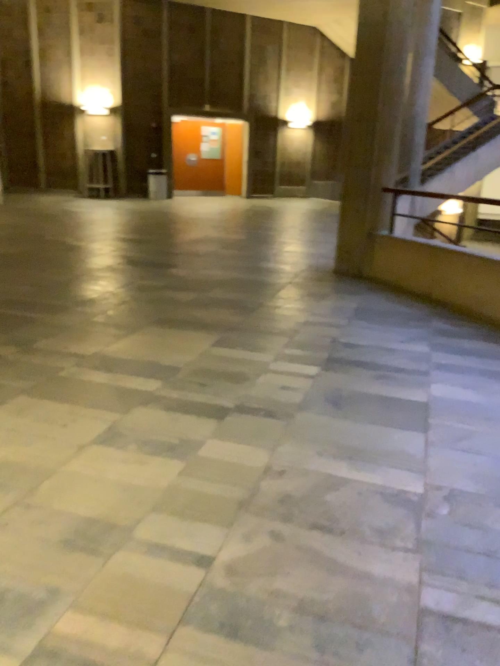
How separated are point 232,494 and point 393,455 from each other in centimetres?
74

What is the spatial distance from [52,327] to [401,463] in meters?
2.58

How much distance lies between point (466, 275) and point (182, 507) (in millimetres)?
3333

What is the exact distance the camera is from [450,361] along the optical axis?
3.45 m

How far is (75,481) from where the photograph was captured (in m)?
2.10

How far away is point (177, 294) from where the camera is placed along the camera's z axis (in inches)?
188

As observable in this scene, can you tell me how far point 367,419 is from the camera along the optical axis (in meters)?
2.67

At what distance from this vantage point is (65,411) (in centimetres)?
265

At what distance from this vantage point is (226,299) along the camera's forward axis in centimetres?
469

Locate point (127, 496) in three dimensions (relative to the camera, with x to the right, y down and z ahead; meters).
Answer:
(-0.44, 0.62, 2.01)

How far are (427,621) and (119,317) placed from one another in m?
3.09

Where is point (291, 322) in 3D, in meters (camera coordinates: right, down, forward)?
(0.32, -0.02, 4.14)

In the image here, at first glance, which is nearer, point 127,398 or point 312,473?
point 312,473

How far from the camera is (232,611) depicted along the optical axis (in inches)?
59.5

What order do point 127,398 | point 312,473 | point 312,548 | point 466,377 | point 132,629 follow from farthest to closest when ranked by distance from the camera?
point 466,377 > point 127,398 > point 312,473 > point 312,548 > point 132,629

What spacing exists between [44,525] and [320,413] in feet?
4.44

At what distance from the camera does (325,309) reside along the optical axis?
453 cm

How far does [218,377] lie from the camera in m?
3.11

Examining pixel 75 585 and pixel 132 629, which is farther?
pixel 75 585

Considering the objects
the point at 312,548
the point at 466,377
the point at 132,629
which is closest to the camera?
the point at 132,629

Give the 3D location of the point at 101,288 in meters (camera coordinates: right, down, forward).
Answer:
(-1.28, -0.32, 4.86)

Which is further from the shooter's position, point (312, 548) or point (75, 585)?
point (312, 548)

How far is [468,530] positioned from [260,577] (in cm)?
75
